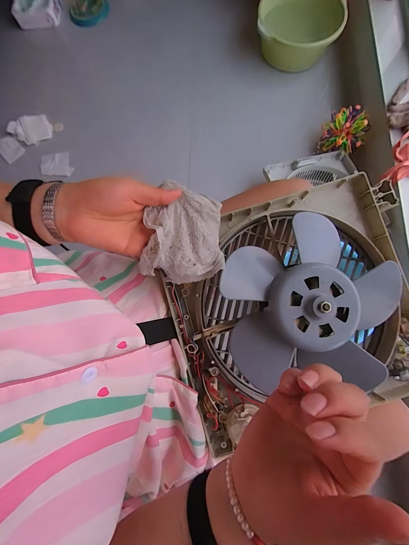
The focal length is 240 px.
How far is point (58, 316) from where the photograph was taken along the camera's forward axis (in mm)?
222

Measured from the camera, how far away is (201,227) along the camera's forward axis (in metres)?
0.291

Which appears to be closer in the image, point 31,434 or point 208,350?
point 31,434

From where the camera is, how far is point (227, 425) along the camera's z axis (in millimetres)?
321

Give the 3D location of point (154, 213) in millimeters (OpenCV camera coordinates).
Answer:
(-58, -68, 278)

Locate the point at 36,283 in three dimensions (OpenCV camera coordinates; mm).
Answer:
(-153, 10, 218)

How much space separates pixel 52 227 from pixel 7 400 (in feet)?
0.527

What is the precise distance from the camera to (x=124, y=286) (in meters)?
0.347

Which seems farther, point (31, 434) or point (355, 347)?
point (355, 347)

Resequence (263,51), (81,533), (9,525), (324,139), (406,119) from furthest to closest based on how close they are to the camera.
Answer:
(263,51), (324,139), (406,119), (81,533), (9,525)

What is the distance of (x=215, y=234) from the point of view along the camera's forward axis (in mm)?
304

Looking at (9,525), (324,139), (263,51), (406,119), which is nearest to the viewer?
(9,525)

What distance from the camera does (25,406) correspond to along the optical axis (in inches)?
6.95

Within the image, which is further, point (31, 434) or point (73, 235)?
point (73, 235)

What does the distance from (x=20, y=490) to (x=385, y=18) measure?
68.63 inches

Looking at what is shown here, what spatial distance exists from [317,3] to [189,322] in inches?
57.06

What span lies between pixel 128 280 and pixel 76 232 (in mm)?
119

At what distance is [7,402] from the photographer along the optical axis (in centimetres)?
17.0

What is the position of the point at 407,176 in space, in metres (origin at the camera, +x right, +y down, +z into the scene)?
(0.660, -0.312, 0.782)

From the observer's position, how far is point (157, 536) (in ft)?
0.718

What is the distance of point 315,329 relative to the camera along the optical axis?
28.3cm

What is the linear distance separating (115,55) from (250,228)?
1529 millimetres

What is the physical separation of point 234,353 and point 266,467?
0.138 meters
